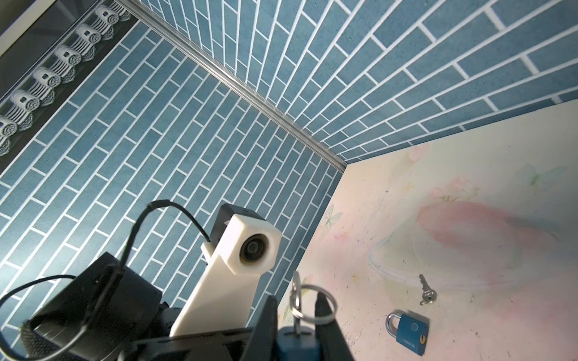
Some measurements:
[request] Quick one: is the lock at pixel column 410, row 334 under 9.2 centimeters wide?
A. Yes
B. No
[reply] A. Yes
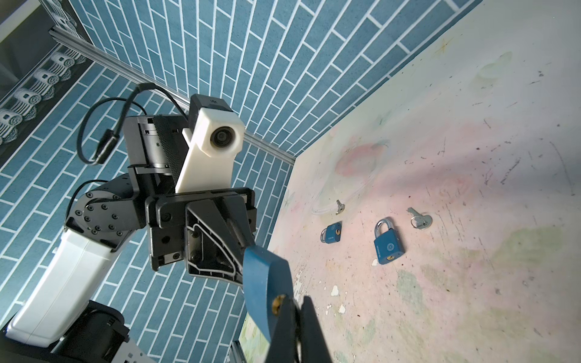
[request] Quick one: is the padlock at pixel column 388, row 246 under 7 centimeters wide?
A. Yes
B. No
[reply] A. Yes
